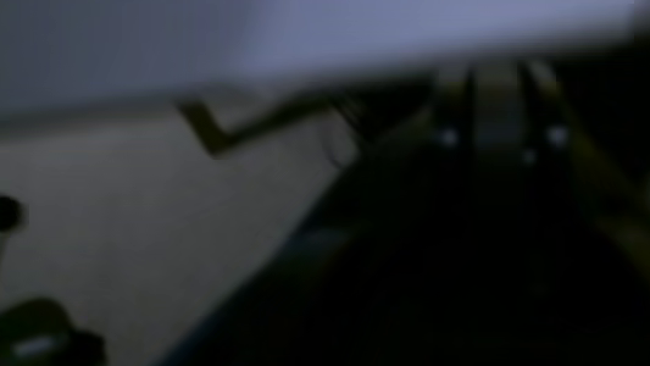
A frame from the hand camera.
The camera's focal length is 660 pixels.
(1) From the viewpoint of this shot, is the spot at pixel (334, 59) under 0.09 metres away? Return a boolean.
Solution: false
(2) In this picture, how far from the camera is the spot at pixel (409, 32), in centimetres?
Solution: about 18.7 centimetres
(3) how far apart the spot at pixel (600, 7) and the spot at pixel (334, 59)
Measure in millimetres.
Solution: about 80 millimetres
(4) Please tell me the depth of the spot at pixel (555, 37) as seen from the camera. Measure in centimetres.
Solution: about 15.9 centimetres
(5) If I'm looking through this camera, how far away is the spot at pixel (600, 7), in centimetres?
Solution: about 15.3 centimetres
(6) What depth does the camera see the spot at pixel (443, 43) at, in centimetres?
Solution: about 17.9 centimetres
